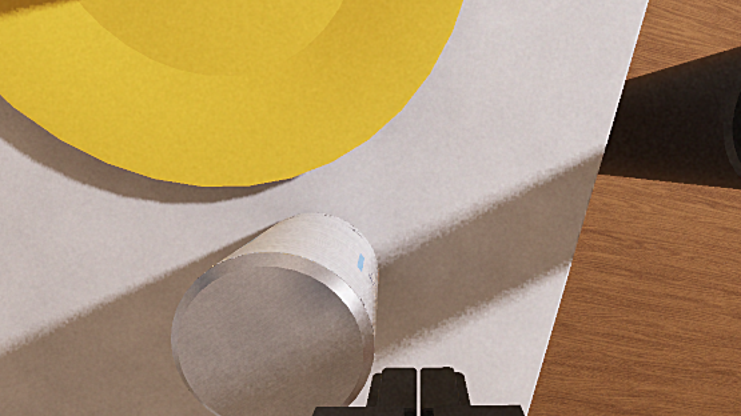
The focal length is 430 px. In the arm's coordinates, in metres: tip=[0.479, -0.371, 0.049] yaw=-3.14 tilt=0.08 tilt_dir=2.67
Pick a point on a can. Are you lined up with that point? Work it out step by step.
Can: at (281, 326)
Spot straight below the gripper: (401, 274)
Gap right in the image ≈ -0.047 m
Gap up in the image ≈ 0.013 m, ignoring height (the point only appears below the landing spot because of the viewpoint)
Image right, in the arm's axes = (cos(yaw), sin(yaw)) = (cos(-3.14), sin(-3.14)) = (-1.000, -0.002)
Image up, in the arm's axes = (-sin(yaw), cos(yaw)) = (0.002, -1.000)
Move = gap right × image right + gap up × image up = -0.047 × (-1.000, -0.002) + 0.013 × (0.002, -1.000) = (0.047, -0.013) m
Goal = tip + move = (0.479, -0.371) + (0.047, -0.013) = (0.526, -0.384) m
Distance to move = √(0.047² + (-0.013)²) = 0.049 m
Lined up (within 0.02 m)? 0.049 ≥ 0.02, so no
